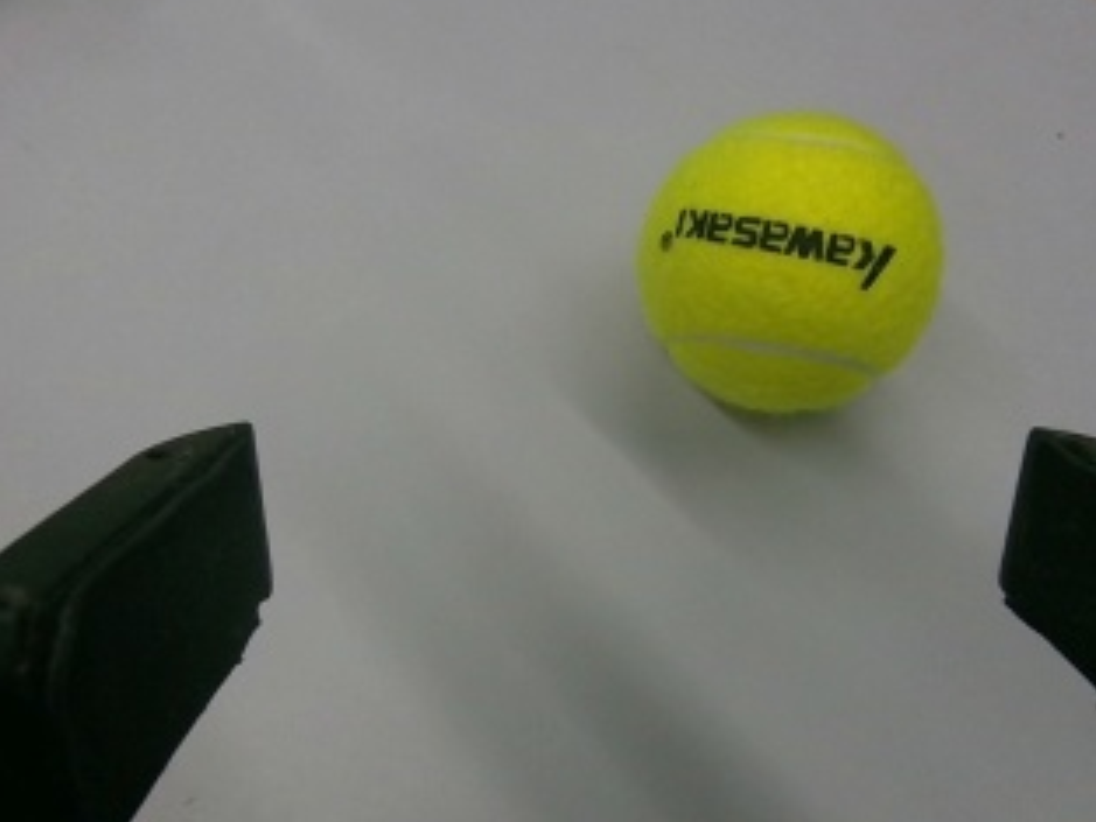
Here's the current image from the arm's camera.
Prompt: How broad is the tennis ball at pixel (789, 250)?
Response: 0.061 metres

